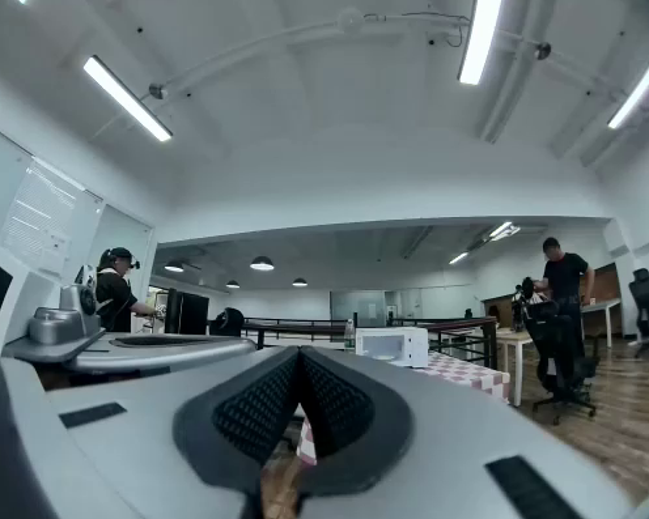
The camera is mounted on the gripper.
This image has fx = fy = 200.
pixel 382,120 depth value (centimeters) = 248.6
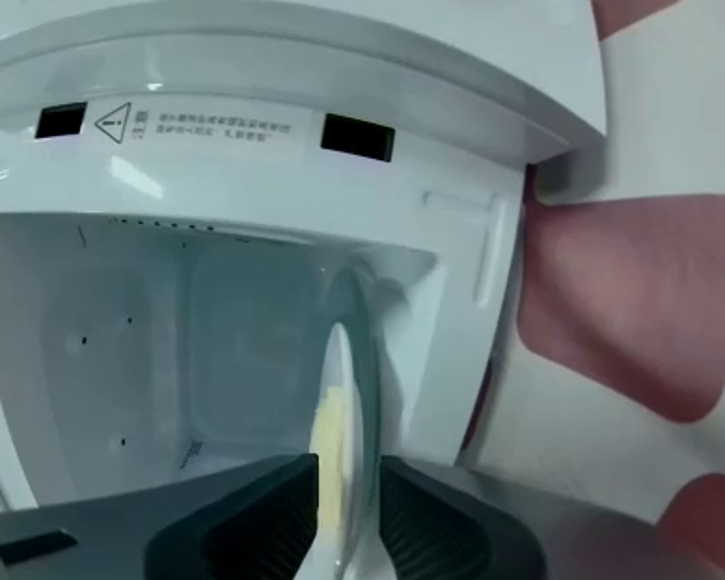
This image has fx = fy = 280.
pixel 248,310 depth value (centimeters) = 31.4
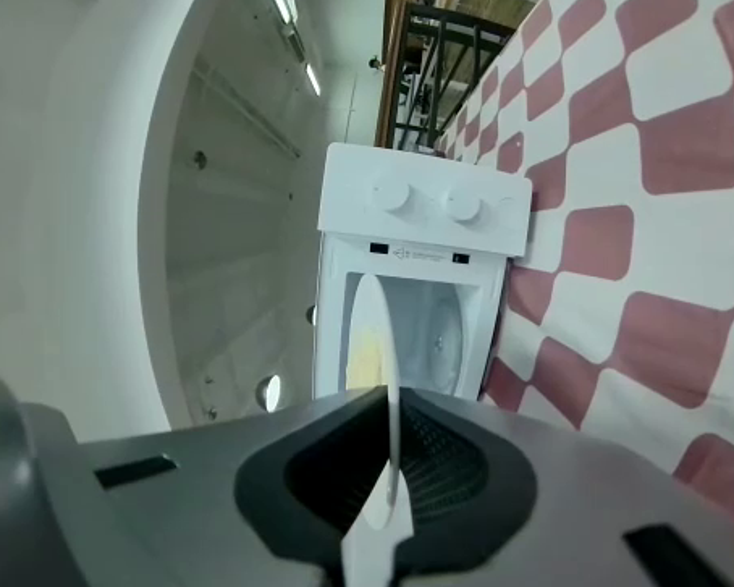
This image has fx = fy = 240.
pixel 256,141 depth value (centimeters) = 348.4
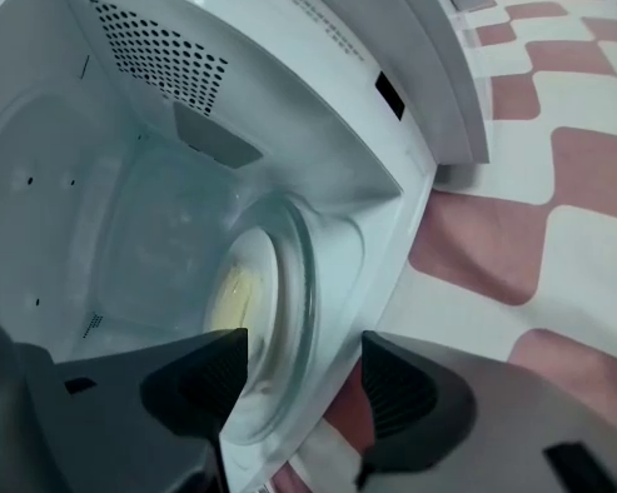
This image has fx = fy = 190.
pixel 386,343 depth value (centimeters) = 7.2
